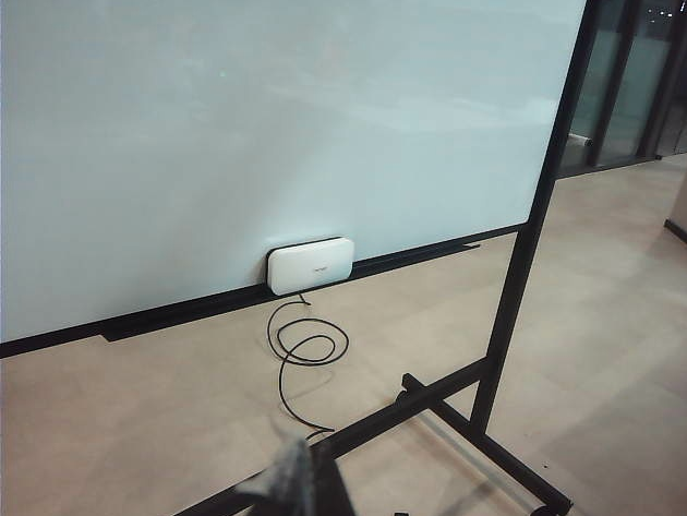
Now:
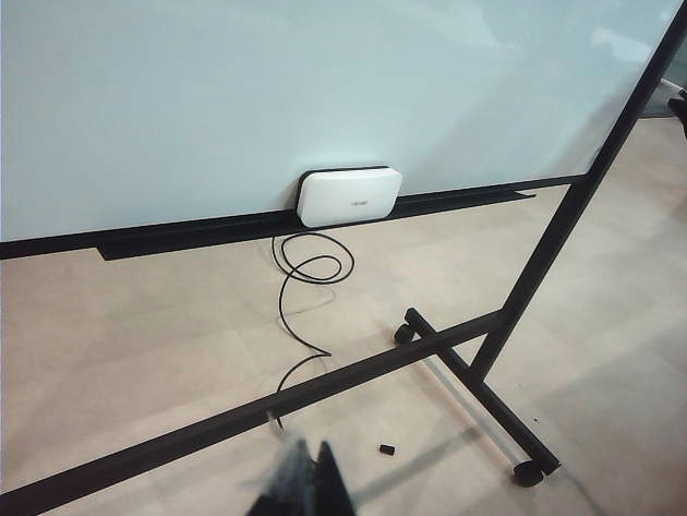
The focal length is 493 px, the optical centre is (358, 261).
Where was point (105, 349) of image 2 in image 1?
[116, 457]
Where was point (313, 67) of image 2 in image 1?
[262, 167]
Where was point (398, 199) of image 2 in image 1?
[355, 263]
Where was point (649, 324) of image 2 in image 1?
[643, 357]
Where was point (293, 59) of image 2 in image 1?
[245, 164]
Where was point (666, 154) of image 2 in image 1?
[633, 198]
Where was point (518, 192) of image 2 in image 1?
[466, 245]
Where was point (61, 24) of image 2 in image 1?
[64, 163]
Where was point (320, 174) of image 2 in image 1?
[282, 249]
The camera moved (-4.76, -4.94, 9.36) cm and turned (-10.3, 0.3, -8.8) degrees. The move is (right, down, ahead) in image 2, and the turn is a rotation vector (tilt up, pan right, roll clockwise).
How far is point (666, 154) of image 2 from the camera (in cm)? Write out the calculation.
Same point in image 1: (633, 198)
Lens distortion: small
With the camera's turn undone = (633, 198) rotated by (10.3, -0.3, 8.8) degrees = (652, 150)
Shift in x = 652 − 666 = -14 px
Pixels from centre = 652 − 358 = 294 px
Depth = (focal length × move right − pixels from centre × move ahead) ÷ shift = (493 × (-4.76) − 294 × 9.36) ÷ (-14) = (-2346.68 − 2751.84) ÷ (-14) = -5098.52 ÷ (-14) = 364.2 cm
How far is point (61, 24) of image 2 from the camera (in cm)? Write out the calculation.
Same point in image 1: (64, 163)
Lens distortion: small
With the camera's turn undone = (64, 163) rotated by (10.3, -0.3, 8.8) degrees = (68, 18)
Shift in x = 68 − 61 = 7 px, too small to triangulate
Depth ≈ 33.4 cm
